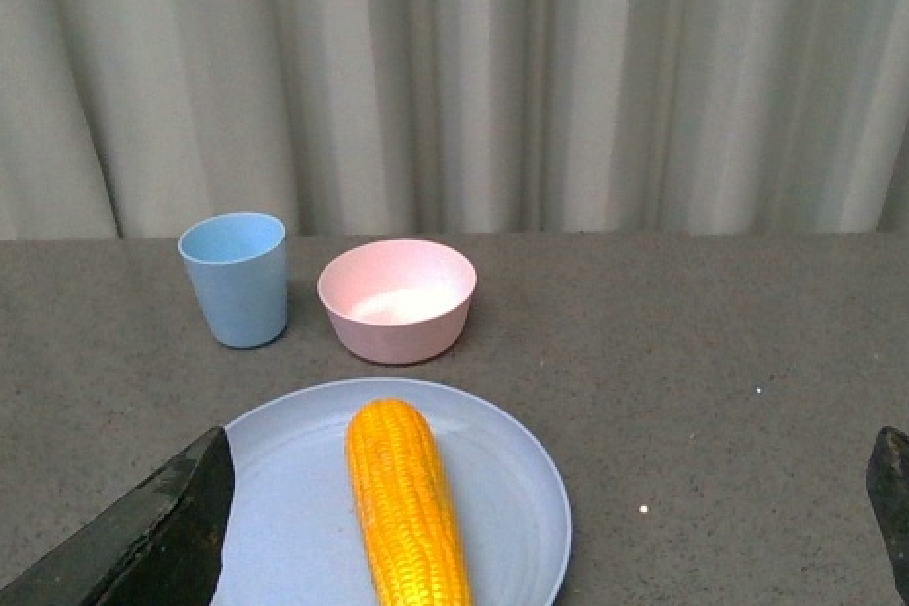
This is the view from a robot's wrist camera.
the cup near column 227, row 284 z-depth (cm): 54.9
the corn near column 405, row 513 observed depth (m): 0.383
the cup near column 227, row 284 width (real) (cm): 6.7
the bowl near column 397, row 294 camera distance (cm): 63.9
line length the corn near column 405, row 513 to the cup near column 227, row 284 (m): 0.243
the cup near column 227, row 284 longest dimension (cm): 10.4
